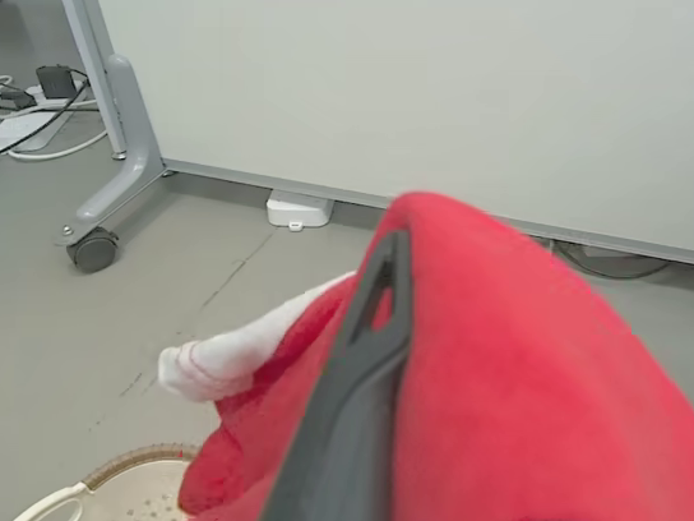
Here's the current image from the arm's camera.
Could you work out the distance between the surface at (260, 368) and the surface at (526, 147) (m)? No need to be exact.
About 0.63 m, straight-line.
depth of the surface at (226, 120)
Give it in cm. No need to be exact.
88 cm or so.
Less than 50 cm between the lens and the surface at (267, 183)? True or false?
False
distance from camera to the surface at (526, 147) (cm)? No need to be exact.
It's 71 cm away.
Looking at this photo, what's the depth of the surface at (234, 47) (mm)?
797 mm.
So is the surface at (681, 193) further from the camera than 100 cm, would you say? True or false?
False
